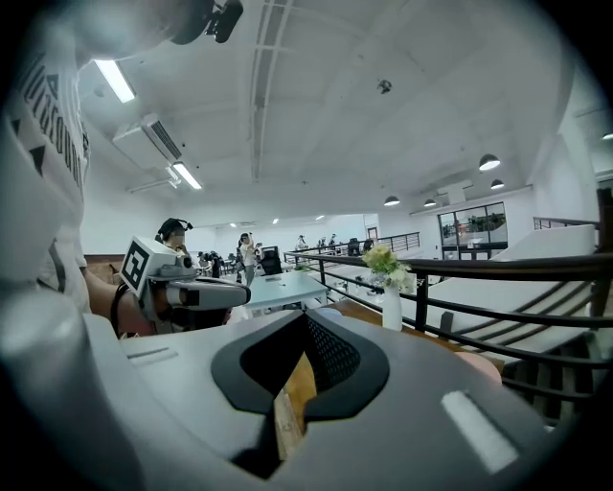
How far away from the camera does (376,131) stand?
9.172 feet

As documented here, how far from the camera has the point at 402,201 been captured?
18.774 feet

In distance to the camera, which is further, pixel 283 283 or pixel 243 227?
pixel 243 227

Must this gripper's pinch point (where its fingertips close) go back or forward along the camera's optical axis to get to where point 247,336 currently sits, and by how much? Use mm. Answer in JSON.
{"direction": "back", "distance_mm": 45}

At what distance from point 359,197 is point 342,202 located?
30.80 inches

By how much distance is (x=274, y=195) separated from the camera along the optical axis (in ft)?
14.59

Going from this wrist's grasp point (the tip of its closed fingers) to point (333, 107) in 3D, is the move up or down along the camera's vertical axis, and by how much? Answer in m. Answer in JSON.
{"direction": "up", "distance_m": 2.489}

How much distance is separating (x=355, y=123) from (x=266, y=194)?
3.17 meters

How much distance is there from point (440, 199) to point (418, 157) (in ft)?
8.86

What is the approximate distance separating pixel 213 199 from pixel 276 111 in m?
3.21

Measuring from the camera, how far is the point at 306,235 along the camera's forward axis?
19.100ft

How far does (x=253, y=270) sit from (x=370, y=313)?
280.0 cm

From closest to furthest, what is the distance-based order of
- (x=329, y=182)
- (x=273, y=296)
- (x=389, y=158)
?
1. (x=273, y=296)
2. (x=389, y=158)
3. (x=329, y=182)

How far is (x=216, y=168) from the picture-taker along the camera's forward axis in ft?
10.33

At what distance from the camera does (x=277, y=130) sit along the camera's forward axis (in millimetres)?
2554

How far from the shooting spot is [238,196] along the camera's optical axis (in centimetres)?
415.3

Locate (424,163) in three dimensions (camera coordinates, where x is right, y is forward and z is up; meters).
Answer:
(3.898, 3.744, 2.510)

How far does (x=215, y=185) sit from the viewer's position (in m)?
3.87

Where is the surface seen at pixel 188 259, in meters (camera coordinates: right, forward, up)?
(-0.191, 0.189, -0.033)

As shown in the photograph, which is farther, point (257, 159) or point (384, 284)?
point (257, 159)

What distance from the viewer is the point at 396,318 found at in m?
0.54

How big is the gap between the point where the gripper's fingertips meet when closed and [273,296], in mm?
1320

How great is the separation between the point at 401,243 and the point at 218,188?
7.75 m

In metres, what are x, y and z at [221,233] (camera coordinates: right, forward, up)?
(-3.311, 5.040, 0.189)

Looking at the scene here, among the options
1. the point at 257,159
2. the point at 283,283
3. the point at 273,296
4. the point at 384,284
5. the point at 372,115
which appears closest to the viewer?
the point at 384,284

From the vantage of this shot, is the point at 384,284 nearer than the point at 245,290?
No

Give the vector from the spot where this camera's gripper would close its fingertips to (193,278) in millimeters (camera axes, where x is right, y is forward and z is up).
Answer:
(-177, 86, -12)
